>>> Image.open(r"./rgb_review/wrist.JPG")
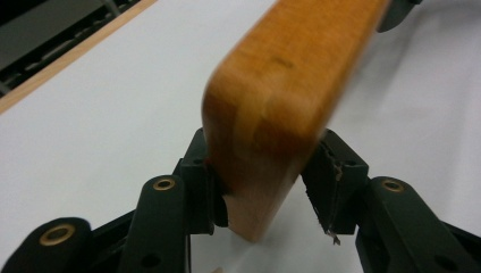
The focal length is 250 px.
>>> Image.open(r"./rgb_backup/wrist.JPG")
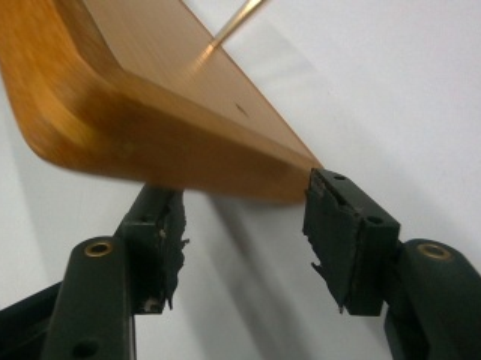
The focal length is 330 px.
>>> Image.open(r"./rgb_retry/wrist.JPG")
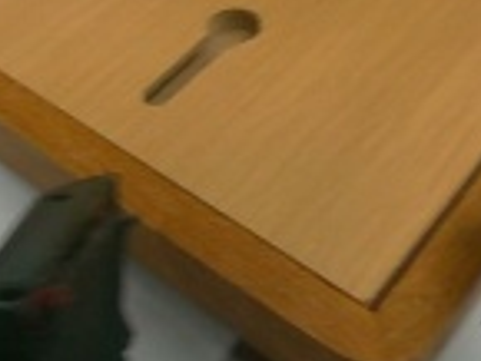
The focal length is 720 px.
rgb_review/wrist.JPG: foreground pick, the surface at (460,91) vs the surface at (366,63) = The surface at (460,91)
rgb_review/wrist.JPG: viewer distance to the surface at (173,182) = 7.3 centimeters
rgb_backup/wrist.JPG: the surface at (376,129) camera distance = 17.1 centimeters
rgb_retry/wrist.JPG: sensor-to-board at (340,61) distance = 14.0 centimeters
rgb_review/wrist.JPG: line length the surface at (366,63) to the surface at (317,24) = 17.5 centimeters
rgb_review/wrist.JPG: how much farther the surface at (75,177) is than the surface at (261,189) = 12.6 centimeters
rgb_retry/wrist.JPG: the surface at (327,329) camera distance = 10.9 centimeters
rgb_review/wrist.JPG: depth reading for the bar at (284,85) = 5.5 centimeters
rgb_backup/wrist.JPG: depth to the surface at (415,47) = 19.8 centimeters
